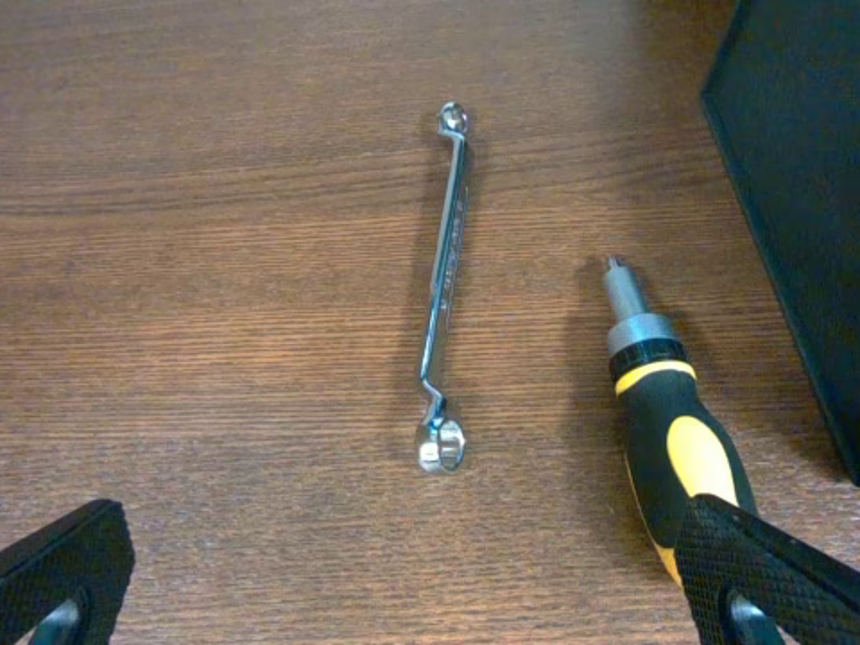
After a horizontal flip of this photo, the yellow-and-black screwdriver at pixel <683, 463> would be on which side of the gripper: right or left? left
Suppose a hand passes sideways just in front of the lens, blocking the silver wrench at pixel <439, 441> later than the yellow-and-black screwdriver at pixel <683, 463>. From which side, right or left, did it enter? right
